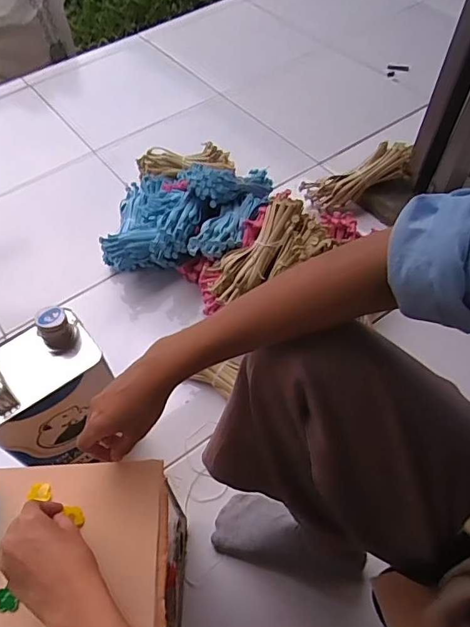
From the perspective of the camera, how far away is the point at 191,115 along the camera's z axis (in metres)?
1.28

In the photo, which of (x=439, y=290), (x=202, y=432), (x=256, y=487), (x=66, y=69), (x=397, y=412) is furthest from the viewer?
(x=66, y=69)

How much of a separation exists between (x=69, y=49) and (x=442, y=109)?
4.279 feet

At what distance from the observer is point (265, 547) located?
61.9 cm

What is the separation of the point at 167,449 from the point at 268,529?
0.649ft

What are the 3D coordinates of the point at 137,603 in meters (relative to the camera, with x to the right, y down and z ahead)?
(-0.088, 0.260, 0.401)

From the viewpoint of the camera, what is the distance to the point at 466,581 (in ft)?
1.23

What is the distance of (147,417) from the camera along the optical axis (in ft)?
1.35

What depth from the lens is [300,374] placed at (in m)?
0.37

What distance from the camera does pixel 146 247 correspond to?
0.85 metres

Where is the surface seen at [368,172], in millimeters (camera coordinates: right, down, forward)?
(260, -273, 957)

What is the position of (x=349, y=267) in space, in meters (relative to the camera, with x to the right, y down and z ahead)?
(0.085, -0.034, 0.361)

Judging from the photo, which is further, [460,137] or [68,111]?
[68,111]

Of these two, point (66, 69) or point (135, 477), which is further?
point (66, 69)

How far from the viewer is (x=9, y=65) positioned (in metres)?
1.55

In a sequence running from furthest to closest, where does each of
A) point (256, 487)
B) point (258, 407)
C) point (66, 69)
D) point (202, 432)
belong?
point (66, 69) → point (202, 432) → point (256, 487) → point (258, 407)

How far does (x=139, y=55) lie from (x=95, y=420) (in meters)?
1.35

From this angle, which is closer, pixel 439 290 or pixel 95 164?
pixel 439 290

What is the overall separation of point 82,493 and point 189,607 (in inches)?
11.09

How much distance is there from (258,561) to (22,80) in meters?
1.36

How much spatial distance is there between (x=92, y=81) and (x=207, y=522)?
4.479ft

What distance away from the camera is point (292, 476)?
48.1cm

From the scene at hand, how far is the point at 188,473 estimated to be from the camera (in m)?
0.71
